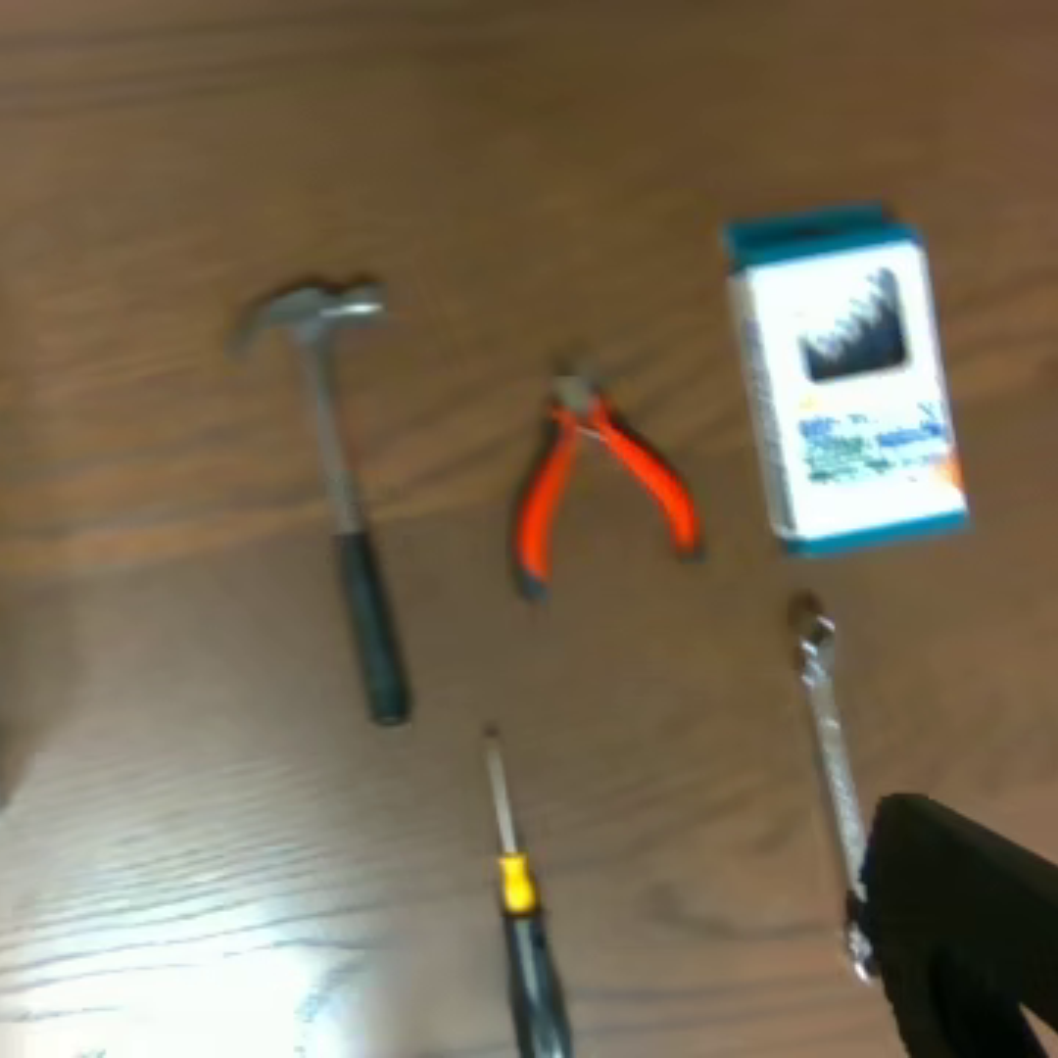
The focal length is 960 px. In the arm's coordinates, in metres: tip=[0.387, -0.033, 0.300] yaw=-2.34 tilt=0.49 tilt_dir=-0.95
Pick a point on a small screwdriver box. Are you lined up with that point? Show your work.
Small screwdriver box: pixel (833, 292)
Going straight down, the gripper lands at: (333, 642)
Offset right in the picture ≈ 0.208 m
Offset up in the picture ≈ 0.150 m
Picture right, in the arm's axes = (cos(yaw), sin(yaw)) = (cos(-2.34), sin(-2.34)) = (-0.696, -0.718)
Picture up, in the arm's axes = (-sin(yaw), cos(yaw)) = (0.718, -0.696)
Move = offset right · picture right + offset up · picture up = 0.208 · (-0.696, -0.718) + 0.150 · (0.718, -0.696) = (-0.037, -0.254) m
Goal = tip + move = (0.387, -0.033) + (-0.037, -0.254) = (0.350, -0.287) m
Length of the move = √((-0.037)² + (-0.254)²) = 0.257 m
Lined up (within 0.02 m)? 0.257 ≥ 0.02, so no
